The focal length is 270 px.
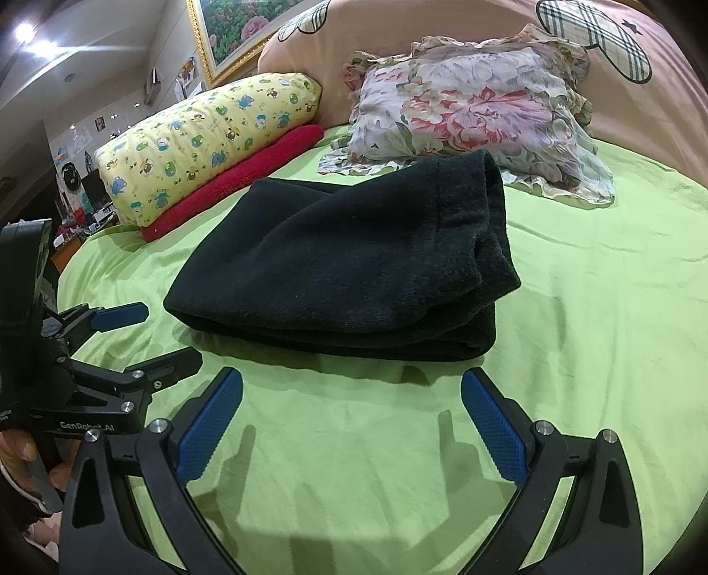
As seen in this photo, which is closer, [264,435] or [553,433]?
[553,433]

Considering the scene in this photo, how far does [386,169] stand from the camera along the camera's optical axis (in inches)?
14.23

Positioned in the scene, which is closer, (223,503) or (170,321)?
(223,503)

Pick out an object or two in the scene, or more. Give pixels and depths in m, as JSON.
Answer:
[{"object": "pants", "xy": [354, 261], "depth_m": 0.157}]

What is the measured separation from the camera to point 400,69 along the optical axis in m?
0.335

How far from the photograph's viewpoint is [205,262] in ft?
0.680

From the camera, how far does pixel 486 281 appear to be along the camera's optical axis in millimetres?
113

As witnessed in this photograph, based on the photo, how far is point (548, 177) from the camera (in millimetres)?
250

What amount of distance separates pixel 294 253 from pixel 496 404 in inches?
5.70

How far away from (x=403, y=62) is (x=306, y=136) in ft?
0.924

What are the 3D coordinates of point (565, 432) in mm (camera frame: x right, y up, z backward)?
(112, -74, -94)

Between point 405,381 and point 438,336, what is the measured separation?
0.035m

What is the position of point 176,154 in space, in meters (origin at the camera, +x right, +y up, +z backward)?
(-0.321, 0.253, -0.378)

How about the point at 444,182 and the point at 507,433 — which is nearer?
the point at 507,433

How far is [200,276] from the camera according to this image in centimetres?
20.0

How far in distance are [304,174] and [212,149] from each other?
7.66 inches

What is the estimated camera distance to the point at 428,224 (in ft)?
0.487

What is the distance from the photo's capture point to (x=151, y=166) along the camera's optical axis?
1.153 ft
